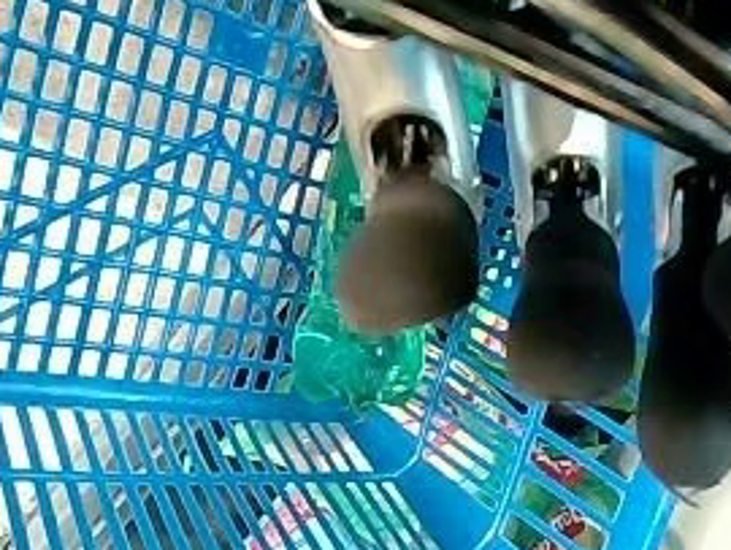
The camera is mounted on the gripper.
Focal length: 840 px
[request] What is the distance between the camera and the surface at x=599, y=293, in centimetres? No need to be exact. Leave out the unit.
[reply] 12
[request] What is the distance between the camera and the surface at x=499, y=442, in centimetres? No need to be exact. Leave out the unit.
[reply] 38
[request] What is the distance between the camera and the surface at x=464, y=264, in centimetres? No need to be exact. Leave out the unit.
[reply] 12
[request] What is the distance between the camera and the surface at x=47, y=521, in centimetres? No need to be exact. Leave out the unit.
[reply] 34
[request] What is the distance between the camera and the surface at x=328, y=161, in centimetres? No need to be exact. Leave out the unit.
[reply] 43
[request] What is the distance between the camera and the surface at x=255, y=345, in centimetres? No need to be exact. Leave out the unit.
[reply] 45
[request] Estimate depth: the surface at x=144, y=71. (Unit: centimetres) No need to be exact. Leave out the unit.
[reply] 39
